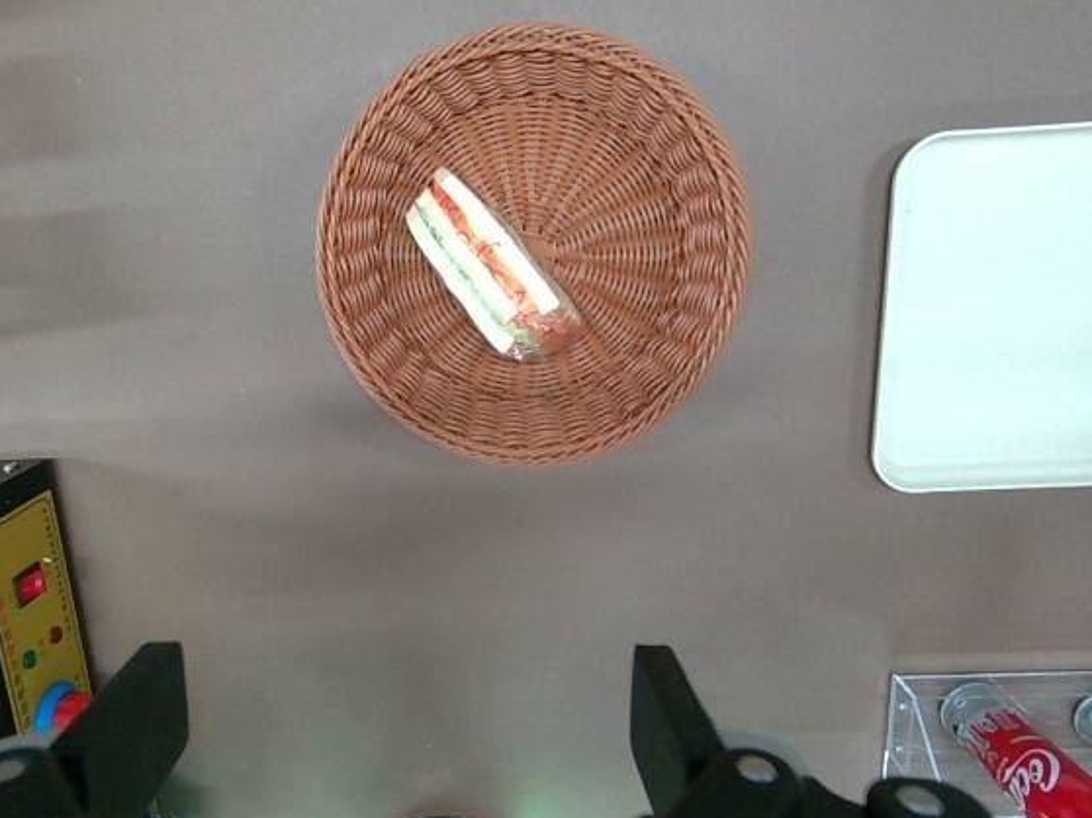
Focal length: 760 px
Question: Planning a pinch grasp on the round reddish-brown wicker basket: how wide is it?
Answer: The round reddish-brown wicker basket measures 288 mm across.

